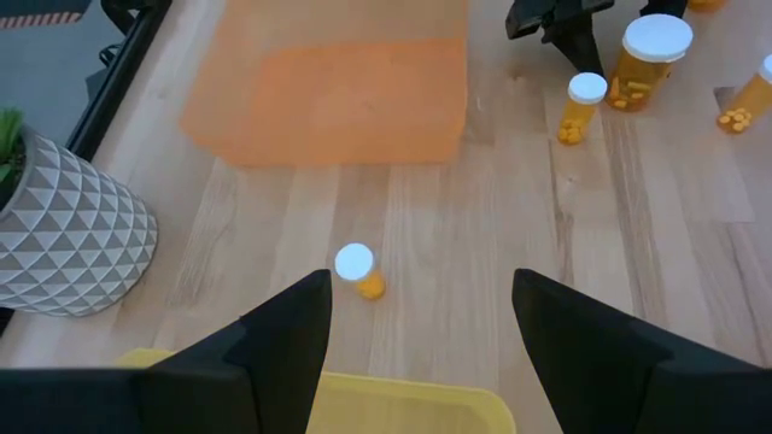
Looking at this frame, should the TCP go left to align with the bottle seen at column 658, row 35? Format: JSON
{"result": false}

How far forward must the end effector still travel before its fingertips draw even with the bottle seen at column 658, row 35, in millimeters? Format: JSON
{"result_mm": 230}

